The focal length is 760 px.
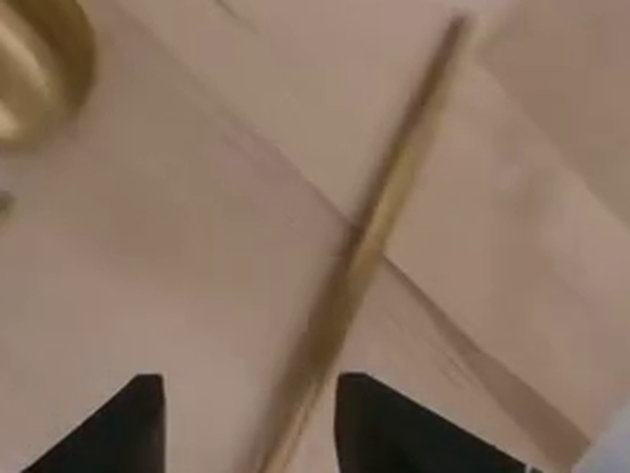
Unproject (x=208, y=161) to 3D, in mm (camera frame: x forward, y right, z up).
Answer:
(164, -23, 16)

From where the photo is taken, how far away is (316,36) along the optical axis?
16.8 centimetres

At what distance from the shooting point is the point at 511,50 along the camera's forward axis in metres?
0.184

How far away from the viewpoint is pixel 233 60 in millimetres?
162

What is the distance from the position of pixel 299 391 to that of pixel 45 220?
0.071m

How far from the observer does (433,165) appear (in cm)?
18.2

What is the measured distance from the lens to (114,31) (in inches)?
6.01

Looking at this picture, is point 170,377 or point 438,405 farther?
point 438,405

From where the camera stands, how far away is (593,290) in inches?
7.98

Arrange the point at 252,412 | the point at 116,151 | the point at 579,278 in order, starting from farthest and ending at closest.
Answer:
1. the point at 579,278
2. the point at 252,412
3. the point at 116,151

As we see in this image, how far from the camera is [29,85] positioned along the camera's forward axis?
13.7cm

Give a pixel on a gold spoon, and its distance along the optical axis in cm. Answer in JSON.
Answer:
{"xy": [349, 290], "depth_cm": 18.0}

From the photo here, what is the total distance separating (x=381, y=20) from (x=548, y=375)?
0.322 feet

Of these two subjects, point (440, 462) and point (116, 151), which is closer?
point (440, 462)

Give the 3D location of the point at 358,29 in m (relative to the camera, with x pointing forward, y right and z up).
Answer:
(0.170, 0.008, 0.044)

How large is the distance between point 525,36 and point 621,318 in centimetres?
7.6

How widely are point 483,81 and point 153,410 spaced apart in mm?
123

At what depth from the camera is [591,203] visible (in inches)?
7.80
